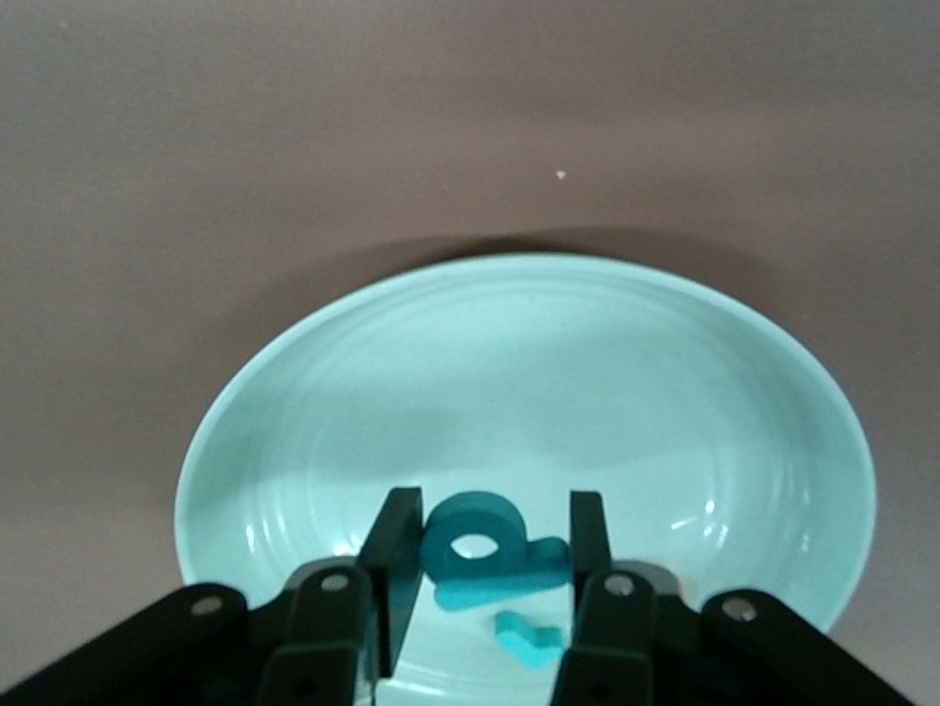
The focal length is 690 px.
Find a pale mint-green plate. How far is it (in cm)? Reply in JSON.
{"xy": [526, 376], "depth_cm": 19.7}
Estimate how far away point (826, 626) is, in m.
0.21
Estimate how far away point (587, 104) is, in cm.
16.7
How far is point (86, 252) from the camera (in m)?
0.18
